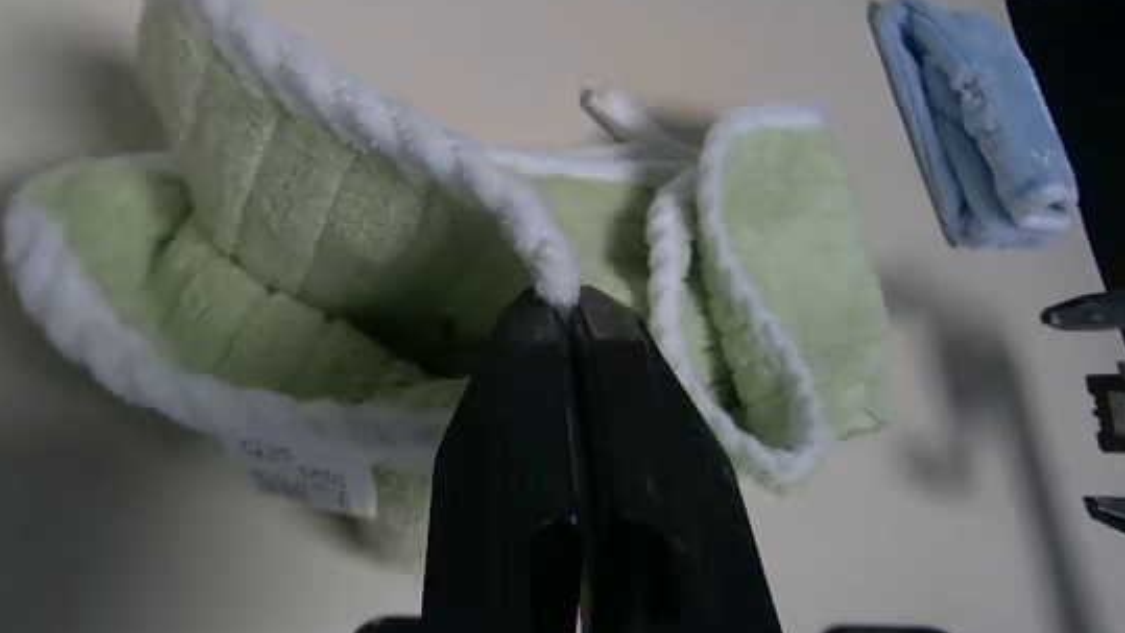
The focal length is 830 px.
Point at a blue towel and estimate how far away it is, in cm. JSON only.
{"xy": [977, 122], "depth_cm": 47.0}
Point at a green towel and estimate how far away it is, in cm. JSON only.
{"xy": [286, 280], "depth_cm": 14.2}
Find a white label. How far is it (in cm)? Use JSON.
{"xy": [320, 477], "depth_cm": 13.4}
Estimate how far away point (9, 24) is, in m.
0.17
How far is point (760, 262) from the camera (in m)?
0.27
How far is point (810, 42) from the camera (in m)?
0.45
